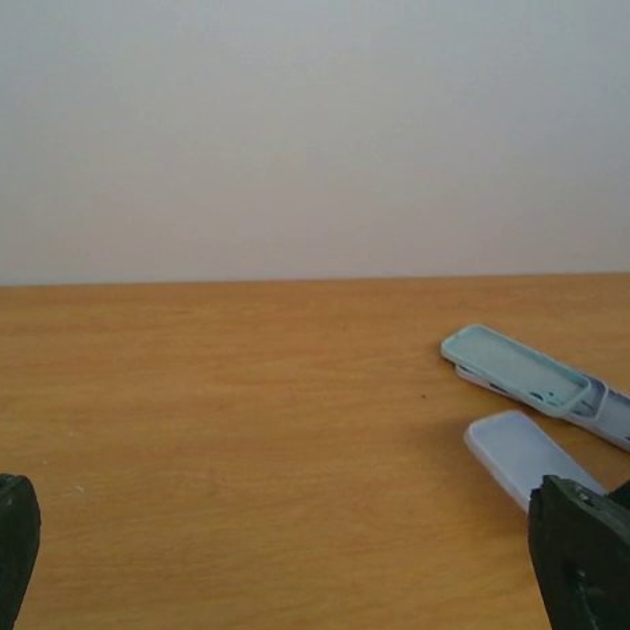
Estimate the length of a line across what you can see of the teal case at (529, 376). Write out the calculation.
Real size ~ 15.3 cm
Opposite edges: (450, 337), (579, 401)
Size in the image = sqrt((579 - 450)**2 + (401 - 337)**2) = 144 px
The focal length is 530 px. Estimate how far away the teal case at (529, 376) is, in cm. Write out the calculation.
Depth = focal length * real size / size in the image = 530 * 15.3 / 144 = 56.3 cm
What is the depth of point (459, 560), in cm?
42.1
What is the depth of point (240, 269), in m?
0.703
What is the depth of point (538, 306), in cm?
73.8
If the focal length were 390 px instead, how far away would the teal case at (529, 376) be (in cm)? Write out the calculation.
Depth = focal length * real size / size in the image = 390 * 15.3 / 144 = 41.4 cm
